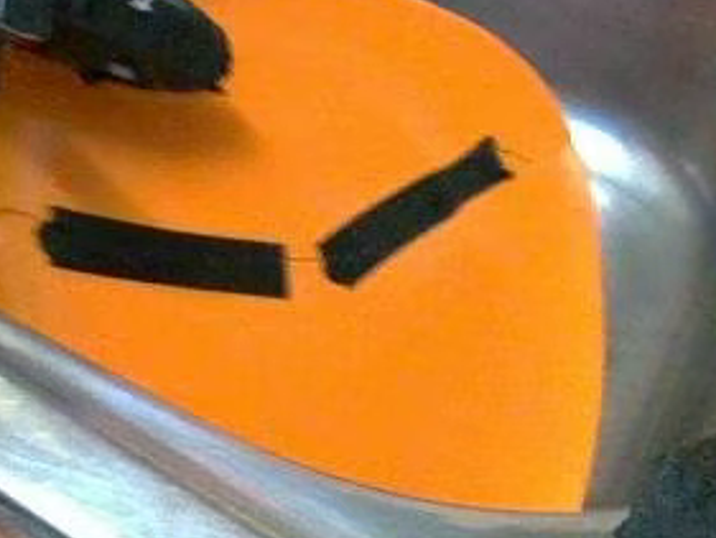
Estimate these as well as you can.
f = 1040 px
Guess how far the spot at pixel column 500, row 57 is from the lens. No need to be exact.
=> About 38 centimetres from the camera.
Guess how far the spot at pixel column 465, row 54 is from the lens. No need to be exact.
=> About 38 centimetres from the camera.
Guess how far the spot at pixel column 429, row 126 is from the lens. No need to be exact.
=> About 37 centimetres from the camera.
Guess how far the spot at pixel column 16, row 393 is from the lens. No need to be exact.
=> About 16 centimetres from the camera.
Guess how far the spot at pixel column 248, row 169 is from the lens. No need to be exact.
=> About 34 centimetres from the camera.
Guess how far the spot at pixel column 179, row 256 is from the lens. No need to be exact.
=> About 31 centimetres from the camera.
